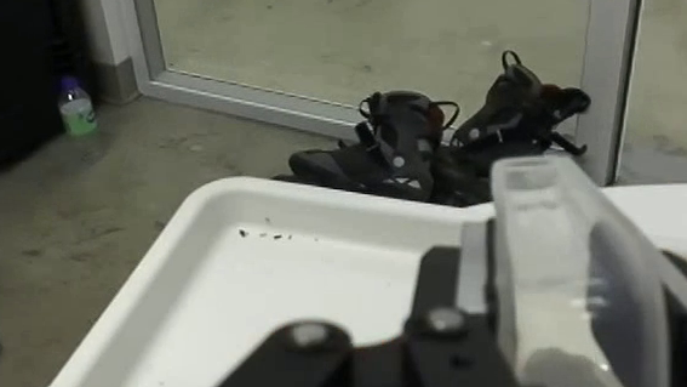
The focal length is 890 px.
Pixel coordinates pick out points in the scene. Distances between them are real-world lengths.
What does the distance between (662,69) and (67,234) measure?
1467mm

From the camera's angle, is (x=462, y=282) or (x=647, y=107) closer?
(x=462, y=282)

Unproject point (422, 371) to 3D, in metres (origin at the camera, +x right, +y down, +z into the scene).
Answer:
(0.010, 0.023, 0.114)

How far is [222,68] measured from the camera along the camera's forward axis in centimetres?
243.4

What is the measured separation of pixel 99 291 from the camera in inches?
69.66

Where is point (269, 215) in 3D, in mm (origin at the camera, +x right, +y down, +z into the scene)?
(-42, 12, 510)

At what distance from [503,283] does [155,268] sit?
0.332m

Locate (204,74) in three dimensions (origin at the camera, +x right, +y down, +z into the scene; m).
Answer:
(-0.377, -0.323, 2.430)

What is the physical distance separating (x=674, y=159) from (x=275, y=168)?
89.4 centimetres

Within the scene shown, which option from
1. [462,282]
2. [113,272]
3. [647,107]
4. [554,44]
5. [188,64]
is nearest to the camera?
[462,282]

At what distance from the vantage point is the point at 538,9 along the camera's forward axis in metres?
2.438

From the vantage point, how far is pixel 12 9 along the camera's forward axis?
6.677ft

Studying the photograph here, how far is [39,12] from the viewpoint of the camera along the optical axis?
2.126 metres

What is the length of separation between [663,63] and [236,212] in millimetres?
1940

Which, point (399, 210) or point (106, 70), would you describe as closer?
point (399, 210)

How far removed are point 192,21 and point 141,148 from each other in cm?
61.3

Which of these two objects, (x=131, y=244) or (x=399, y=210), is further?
(x=131, y=244)

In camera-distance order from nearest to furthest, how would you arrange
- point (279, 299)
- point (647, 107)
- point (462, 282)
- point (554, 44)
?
point (462, 282), point (279, 299), point (647, 107), point (554, 44)

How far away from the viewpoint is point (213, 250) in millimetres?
492

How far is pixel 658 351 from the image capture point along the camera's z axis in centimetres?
13.9

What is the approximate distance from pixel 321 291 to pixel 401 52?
1960 mm

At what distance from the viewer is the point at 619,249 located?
0.153 m

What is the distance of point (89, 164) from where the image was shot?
7.042 ft
